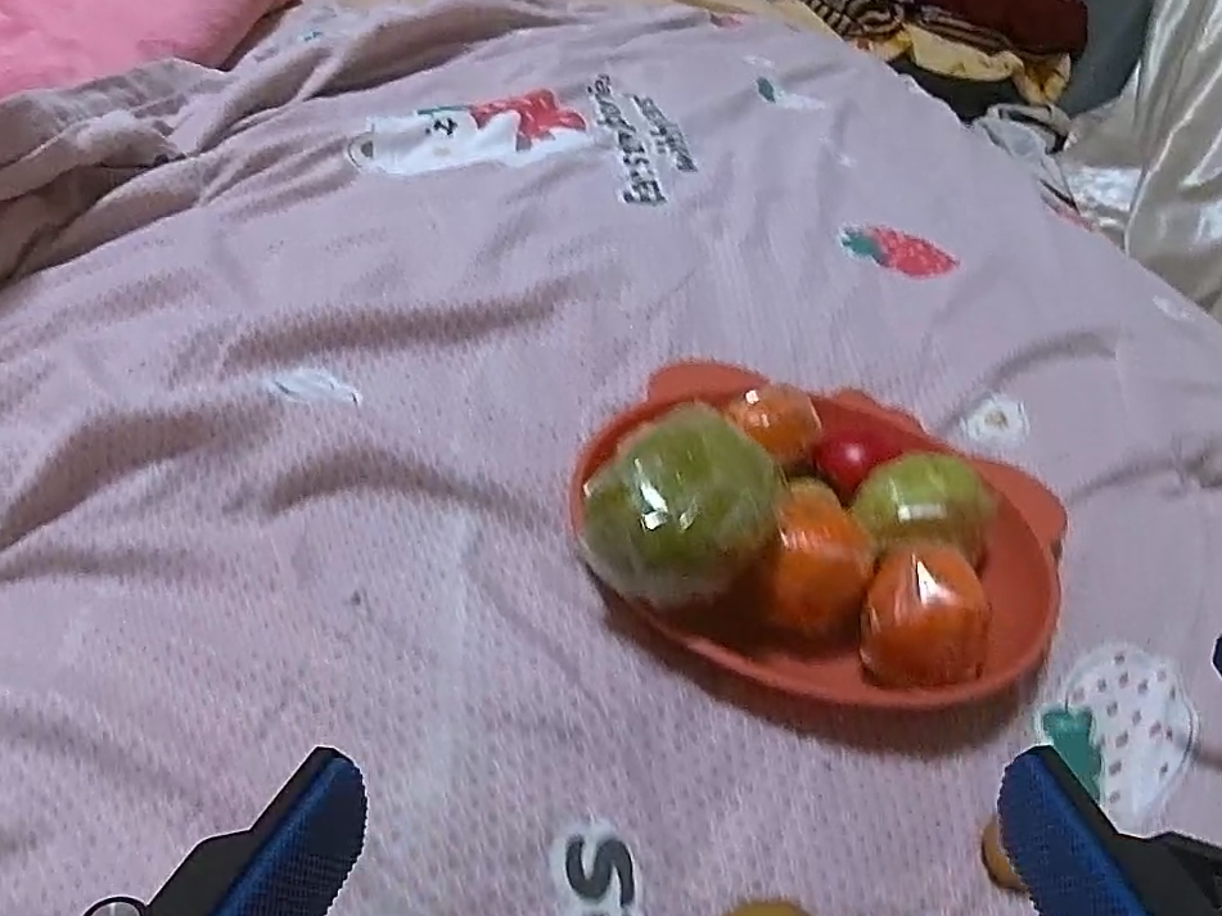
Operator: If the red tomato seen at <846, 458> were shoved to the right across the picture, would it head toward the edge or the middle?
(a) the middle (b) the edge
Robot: b
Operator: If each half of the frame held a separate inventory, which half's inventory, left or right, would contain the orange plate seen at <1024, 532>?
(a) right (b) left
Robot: a
